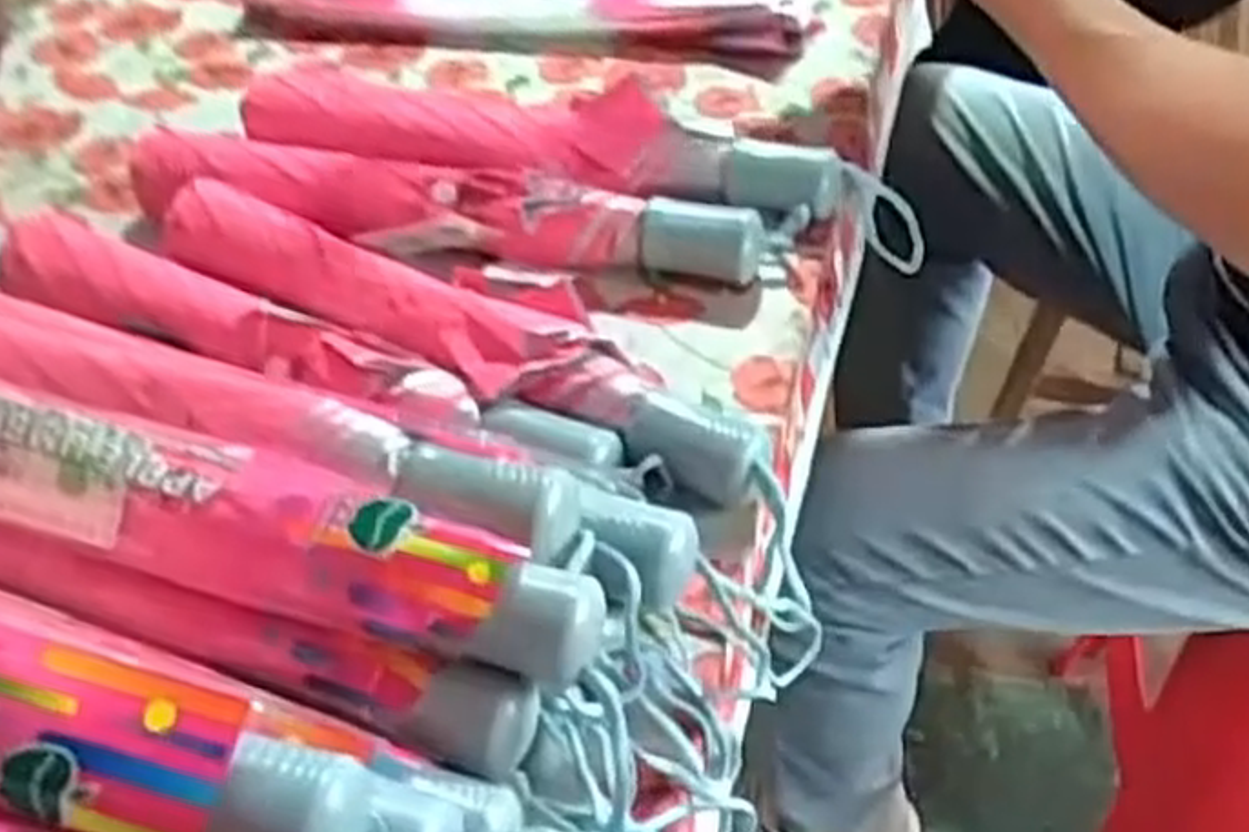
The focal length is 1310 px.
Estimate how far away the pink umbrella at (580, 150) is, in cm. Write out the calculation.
Edges: (248, 85), (843, 166)
Real size: about 32.9 cm
Size in the image = sqrt((843 - 248)^2 + (166 - 85)^2) = 600 px
Distance from the camera = focal length * real size / size in the image = 1310 * 32.9 / 600 = 71.8 cm
